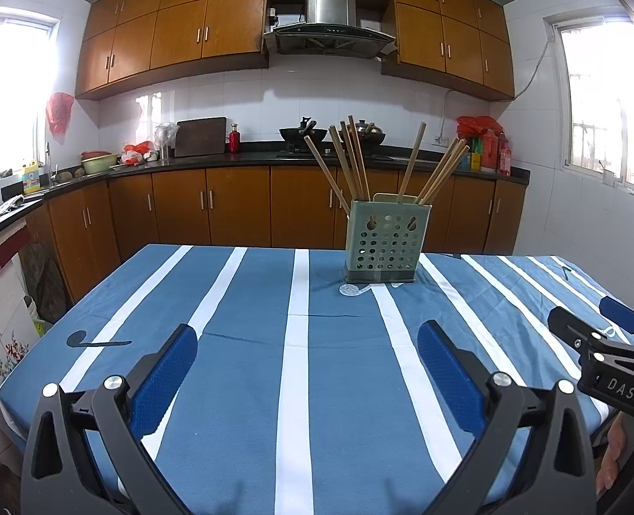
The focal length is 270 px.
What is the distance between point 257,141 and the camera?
1.86m

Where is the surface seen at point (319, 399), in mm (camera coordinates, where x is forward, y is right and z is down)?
(234, 3, 139)

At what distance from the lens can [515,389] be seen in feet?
0.19

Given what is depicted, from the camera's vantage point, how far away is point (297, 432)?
19.7 cm

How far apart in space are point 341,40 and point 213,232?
1.53 metres

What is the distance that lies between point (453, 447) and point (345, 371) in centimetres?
14.5

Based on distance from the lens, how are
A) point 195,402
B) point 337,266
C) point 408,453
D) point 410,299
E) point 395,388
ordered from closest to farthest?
point 408,453
point 195,402
point 395,388
point 410,299
point 337,266

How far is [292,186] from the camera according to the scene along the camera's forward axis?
4.842 ft

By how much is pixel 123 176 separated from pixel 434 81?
2.40 m

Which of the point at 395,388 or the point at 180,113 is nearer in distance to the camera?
the point at 395,388

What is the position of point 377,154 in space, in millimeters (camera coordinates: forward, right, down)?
(1969, 486, -819)

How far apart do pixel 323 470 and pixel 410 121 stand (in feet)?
7.43

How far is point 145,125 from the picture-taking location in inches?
66.58

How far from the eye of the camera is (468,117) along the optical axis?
70.92 inches

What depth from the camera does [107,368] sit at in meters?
0.22

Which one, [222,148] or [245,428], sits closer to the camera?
[245,428]

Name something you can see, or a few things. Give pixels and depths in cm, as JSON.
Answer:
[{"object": "bench", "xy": [231, 313], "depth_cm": 35.2}]

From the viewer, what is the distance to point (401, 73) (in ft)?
5.25
